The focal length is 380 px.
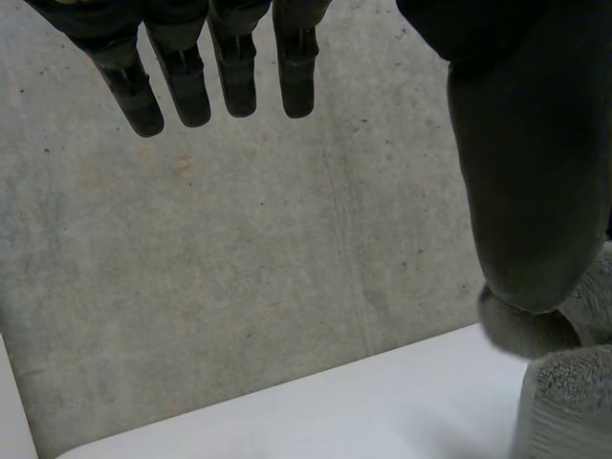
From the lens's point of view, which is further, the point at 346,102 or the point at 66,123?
the point at 346,102

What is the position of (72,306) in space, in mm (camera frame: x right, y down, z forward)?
(-374, 118, 594)

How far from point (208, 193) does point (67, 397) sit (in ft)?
1.309

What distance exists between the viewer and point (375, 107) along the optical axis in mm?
681

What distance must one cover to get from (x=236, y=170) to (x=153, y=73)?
0.202 meters

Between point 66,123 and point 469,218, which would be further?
point 469,218

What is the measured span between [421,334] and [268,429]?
342 millimetres

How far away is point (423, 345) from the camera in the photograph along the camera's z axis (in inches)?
27.35

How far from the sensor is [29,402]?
1.927ft

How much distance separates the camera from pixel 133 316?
0.613 m

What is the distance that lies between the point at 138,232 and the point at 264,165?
0.235 meters

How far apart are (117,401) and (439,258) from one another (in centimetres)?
62.1

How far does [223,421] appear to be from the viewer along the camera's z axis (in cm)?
58.3

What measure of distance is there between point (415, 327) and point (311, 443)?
0.321 m

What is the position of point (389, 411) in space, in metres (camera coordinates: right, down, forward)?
(0.114, 0.246, 0.514)

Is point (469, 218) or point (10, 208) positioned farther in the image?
point (469, 218)

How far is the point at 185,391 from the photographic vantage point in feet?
2.083

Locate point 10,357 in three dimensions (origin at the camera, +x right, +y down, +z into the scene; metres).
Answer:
(-0.461, 0.194, 0.580)

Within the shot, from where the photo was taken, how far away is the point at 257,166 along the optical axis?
642 millimetres

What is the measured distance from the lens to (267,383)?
661mm

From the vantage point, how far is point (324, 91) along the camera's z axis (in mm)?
661
